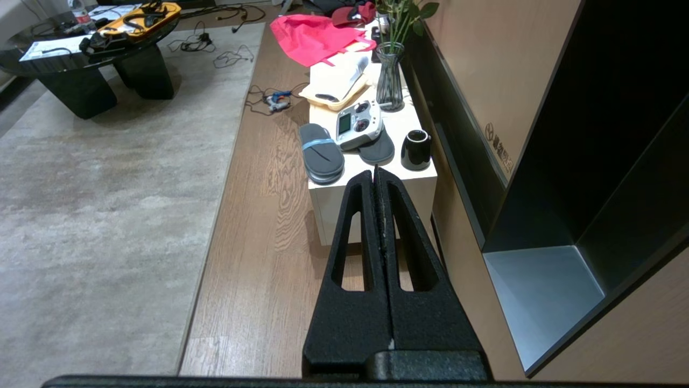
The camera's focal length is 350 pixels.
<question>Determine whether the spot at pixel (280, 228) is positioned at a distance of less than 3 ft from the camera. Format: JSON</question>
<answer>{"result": false}</answer>
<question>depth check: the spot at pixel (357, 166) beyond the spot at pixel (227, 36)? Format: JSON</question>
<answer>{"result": false}</answer>
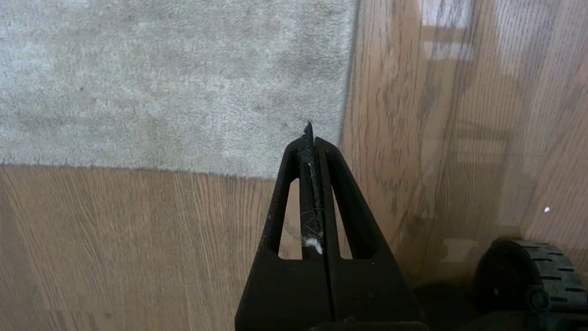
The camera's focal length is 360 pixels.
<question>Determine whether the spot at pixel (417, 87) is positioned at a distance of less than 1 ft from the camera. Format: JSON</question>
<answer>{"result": false}</answer>
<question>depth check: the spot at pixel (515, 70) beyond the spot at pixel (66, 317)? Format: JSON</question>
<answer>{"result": false}</answer>
